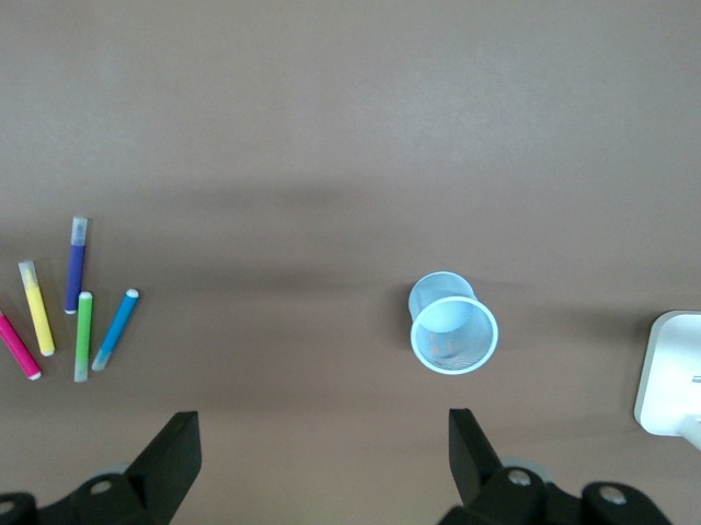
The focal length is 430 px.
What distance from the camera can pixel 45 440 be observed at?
24.52 inches

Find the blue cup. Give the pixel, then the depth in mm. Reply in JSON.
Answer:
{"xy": [450, 325], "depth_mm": 533}

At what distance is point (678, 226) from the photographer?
0.492m

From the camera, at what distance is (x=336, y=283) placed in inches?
21.07

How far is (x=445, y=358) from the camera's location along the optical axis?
47.8 centimetres

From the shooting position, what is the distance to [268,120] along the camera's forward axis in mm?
491

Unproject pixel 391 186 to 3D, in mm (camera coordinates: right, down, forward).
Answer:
(46, -92, 501)

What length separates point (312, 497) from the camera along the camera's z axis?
2.033 feet

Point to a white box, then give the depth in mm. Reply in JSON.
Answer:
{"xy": [671, 371], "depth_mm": 517}

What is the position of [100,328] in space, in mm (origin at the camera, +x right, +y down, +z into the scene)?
(-343, 87, 571)

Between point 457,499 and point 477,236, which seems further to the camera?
point 457,499

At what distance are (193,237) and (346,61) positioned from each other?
0.280 m

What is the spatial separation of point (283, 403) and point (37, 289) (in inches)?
14.07

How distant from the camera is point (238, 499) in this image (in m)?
0.629

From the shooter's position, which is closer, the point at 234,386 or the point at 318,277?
the point at 318,277

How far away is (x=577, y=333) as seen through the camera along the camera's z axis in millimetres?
532

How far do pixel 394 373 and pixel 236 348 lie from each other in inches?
8.43

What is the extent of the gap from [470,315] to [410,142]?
0.219 metres
